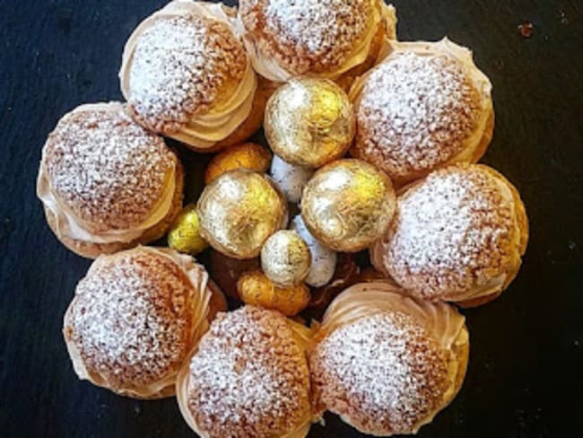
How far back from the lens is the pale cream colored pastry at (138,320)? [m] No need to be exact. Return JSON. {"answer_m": 0.50}
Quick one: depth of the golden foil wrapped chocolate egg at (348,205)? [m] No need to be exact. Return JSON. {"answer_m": 0.50}
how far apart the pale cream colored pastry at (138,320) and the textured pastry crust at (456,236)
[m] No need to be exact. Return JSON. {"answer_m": 0.11}
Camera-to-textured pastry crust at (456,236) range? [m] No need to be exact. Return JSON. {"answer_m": 0.50}
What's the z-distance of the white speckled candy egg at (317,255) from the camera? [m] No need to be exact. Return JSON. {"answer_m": 0.53}
